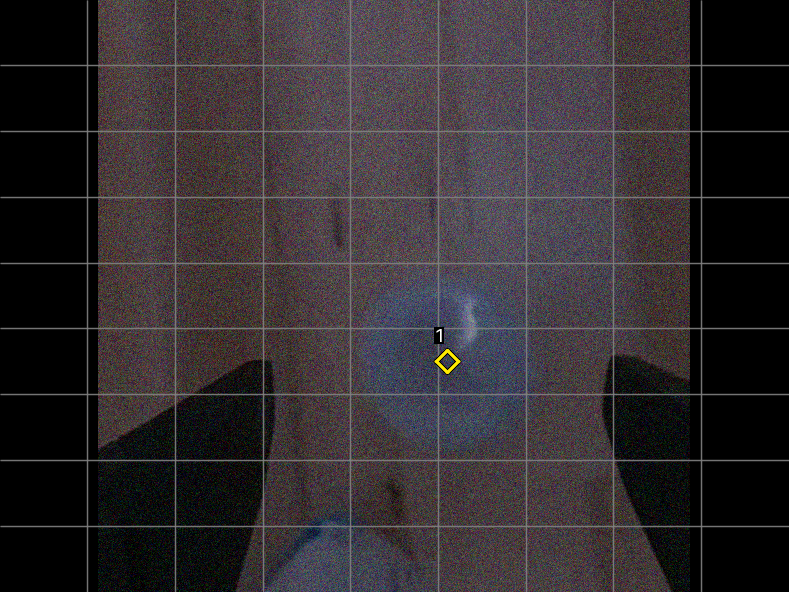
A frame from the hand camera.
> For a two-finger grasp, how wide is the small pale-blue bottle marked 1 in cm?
4.8 centimeters
